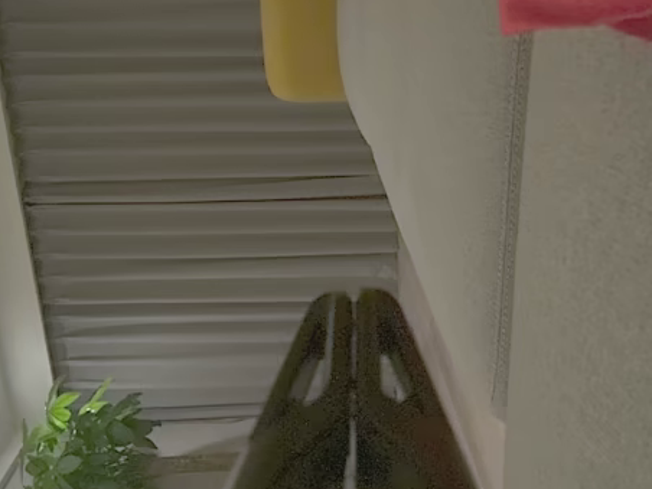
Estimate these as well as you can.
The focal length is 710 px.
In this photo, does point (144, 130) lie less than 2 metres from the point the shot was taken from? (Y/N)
N

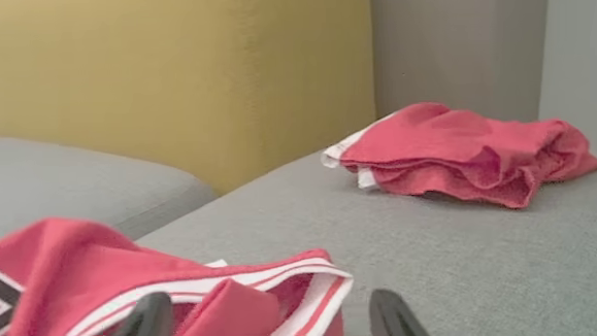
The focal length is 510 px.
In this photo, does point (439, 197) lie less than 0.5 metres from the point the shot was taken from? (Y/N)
Y

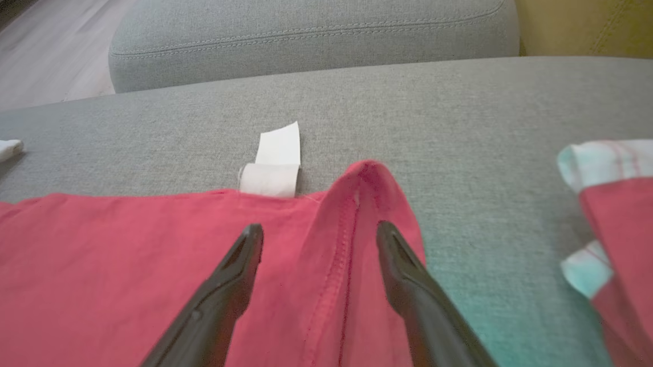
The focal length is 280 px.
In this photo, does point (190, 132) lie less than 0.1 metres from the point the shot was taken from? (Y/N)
N

